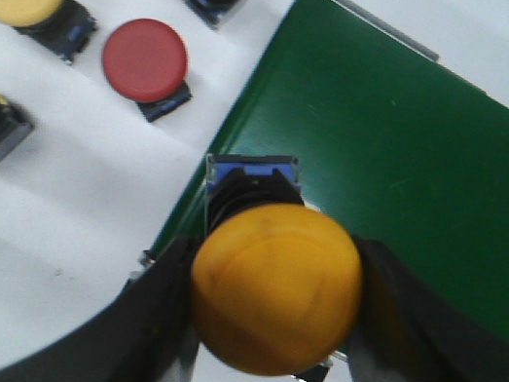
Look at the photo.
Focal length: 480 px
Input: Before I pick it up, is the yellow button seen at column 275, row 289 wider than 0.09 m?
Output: No
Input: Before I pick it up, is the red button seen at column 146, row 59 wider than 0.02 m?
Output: Yes
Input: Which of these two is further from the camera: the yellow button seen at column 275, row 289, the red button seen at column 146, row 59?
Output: red button
